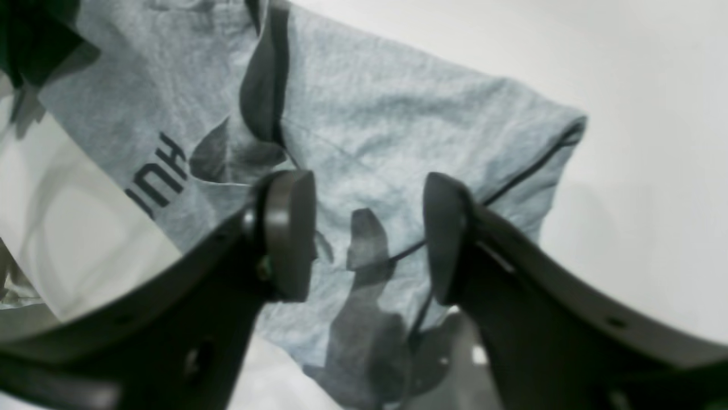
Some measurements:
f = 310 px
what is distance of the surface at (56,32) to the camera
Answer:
around 245 mm
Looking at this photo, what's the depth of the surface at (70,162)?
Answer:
around 258 mm
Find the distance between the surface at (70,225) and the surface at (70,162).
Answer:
around 52 mm
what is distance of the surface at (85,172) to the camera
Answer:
around 254 mm
